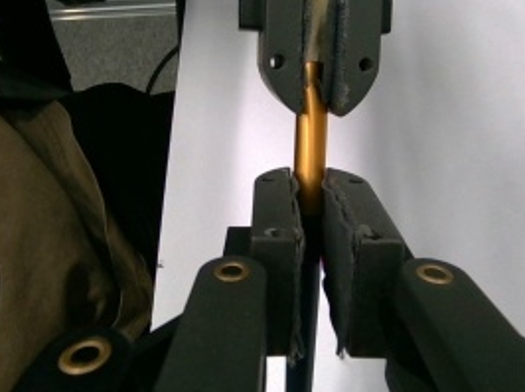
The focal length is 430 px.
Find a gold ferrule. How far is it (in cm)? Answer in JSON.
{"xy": [312, 121], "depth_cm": 8.7}
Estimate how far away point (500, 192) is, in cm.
20.2
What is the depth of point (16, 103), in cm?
35.4
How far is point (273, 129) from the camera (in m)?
0.229
